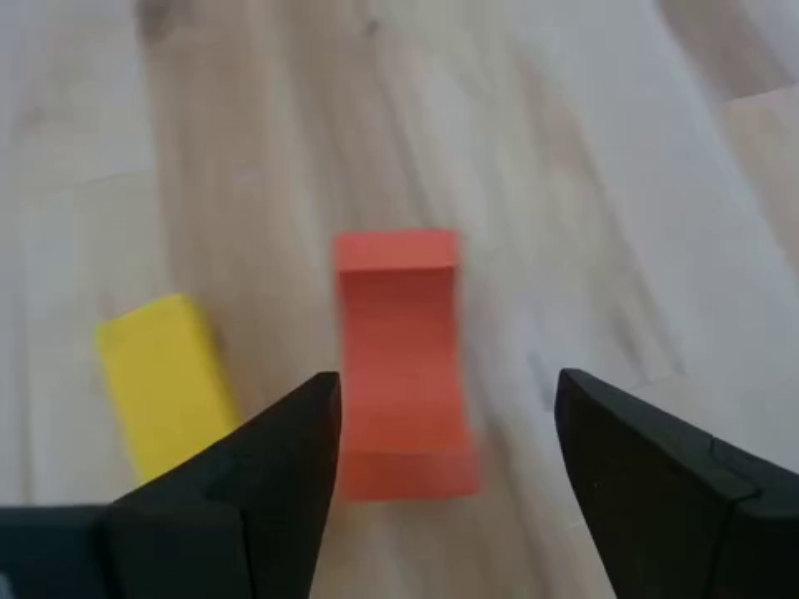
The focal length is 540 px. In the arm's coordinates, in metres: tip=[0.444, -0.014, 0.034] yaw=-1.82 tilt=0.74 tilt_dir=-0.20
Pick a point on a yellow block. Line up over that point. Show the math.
Yellow block: pixel (165, 375)
Spot straight below the gripper: (446, 416)
Offset right in the image: about -0.068 m
Offset up in the image: about 0.008 m
Image right, in the arm's axes = (cos(yaw), sin(yaw)) = (cos(-1.82), sin(-1.82)) = (-0.247, -0.969)
Image up, in the arm's axes = (-sin(yaw), cos(yaw)) = (0.969, -0.247)
Move = offset right * image right + offset up * image up = -0.068 * (-0.247, -0.969) + 0.008 * (0.969, -0.247) = (0.025, 0.064) m
Target = tip + move = (0.444, -0.014) + (0.025, 0.064) = (0.469, 0.050) m
Distance to move = sqrt(0.025^2 + 0.064^2) = 0.069 m
Lined up before moving (within 0.02 m)? 0.069 >= 0.02, so no
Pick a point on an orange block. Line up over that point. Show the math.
Orange block: pixel (410, 456)
Spot straight below the gripper: (446, 416)
Offset right in the image: about -0.009 m
Offset up in the image: about -0.009 m
Image right, in the arm's axes = (cos(yaw), sin(yaw)) = (cos(-1.82), sin(-1.82)) = (-0.247, -0.969)
Image up, in the arm's axes = (-sin(yaw), cos(yaw)) = (0.969, -0.247)
Move = offset right * image right + offset up * image up = -0.009 * (-0.247, -0.969) + (-0.009) * (0.969, -0.247) = (-0.006, 0.011) m
Target = tip + move = (0.444, -0.014) + (-0.006, 0.011) = (0.438, -0.003) m
Distance to move = sqrt((-0.006)^2 + 0.011^2) = 0.013 m
Lined up before moving (within 0.02 m)? 0.013 < 0.02, so yes
